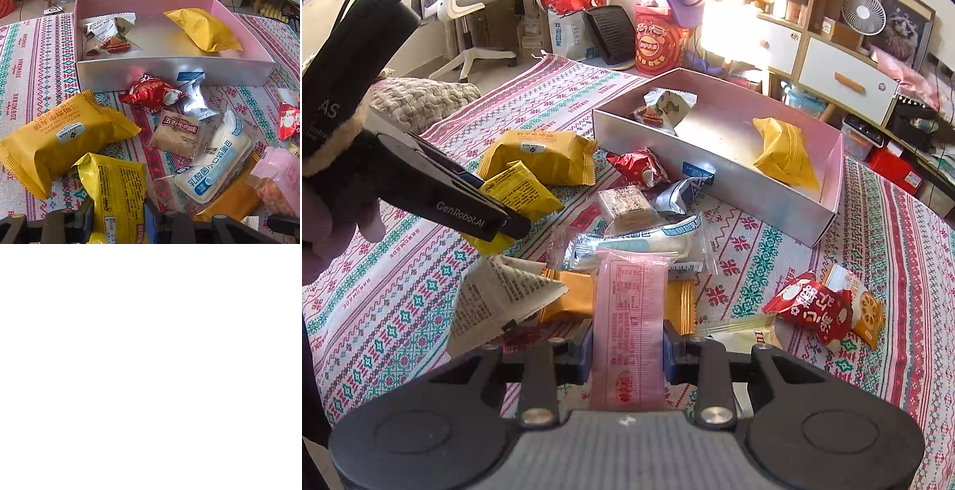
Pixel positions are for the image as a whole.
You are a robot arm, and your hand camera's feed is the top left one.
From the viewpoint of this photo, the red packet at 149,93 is 21.9 centimeters away.
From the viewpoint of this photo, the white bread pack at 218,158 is 18.6 centimeters away.
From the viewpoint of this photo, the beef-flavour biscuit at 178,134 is 20.1 centimeters away.
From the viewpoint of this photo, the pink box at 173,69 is 23.8 centimeters away.
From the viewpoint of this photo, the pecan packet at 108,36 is 24.7 centimeters away.
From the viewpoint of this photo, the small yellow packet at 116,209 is 12.6 centimeters away.
